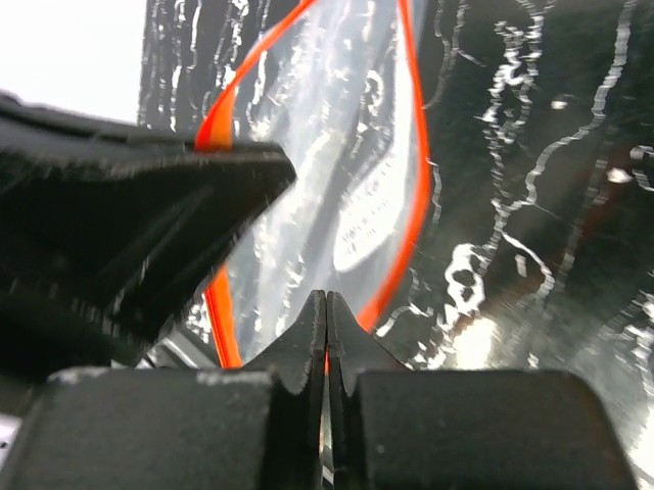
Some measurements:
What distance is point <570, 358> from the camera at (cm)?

21.3 centimeters

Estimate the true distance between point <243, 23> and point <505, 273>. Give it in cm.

34.9 centimeters

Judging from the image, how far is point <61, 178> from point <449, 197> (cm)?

21.7 centimeters

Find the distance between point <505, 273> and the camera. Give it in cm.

23.5 centimeters

